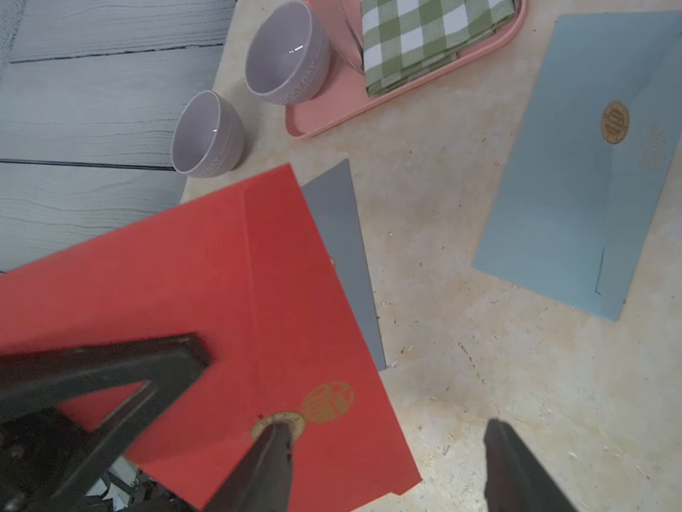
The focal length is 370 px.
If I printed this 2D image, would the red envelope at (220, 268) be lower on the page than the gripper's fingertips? No
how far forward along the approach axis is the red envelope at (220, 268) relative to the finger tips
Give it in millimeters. 33 mm
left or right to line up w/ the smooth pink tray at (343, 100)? Left
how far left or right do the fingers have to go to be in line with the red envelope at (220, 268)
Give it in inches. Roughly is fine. 2 in left
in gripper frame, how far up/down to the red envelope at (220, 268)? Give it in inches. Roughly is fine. 1 in up
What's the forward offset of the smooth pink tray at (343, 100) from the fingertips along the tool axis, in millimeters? 386 mm
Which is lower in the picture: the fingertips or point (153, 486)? Point (153, 486)
